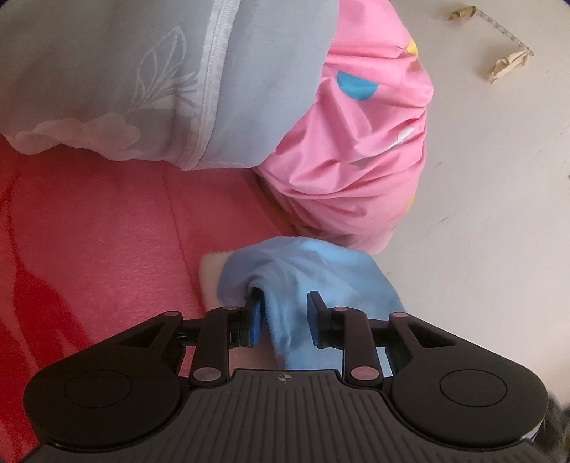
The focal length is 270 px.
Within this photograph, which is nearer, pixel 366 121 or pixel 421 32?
pixel 366 121

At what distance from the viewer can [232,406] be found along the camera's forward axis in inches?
1.91

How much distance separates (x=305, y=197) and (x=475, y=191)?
2.891ft

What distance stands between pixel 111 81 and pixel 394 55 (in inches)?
8.94

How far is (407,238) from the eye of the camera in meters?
0.949

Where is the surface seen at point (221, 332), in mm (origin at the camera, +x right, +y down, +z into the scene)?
(-22, 34, 83)

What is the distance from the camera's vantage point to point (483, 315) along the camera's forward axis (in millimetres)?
739

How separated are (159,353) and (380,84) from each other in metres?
0.258

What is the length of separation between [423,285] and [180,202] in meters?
0.946

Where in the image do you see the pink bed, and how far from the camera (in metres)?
(107, 228), 0.144 metres

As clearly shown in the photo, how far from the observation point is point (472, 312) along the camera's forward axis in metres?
0.767

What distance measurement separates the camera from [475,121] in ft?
2.601

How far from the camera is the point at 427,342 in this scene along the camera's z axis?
75 mm

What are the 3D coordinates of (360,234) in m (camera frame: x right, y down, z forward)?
(0.089, 0.002, 0.310)

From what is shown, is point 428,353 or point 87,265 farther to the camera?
point 87,265

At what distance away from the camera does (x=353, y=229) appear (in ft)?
0.977

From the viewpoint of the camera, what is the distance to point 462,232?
2.703ft

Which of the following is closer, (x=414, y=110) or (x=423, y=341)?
(x=423, y=341)
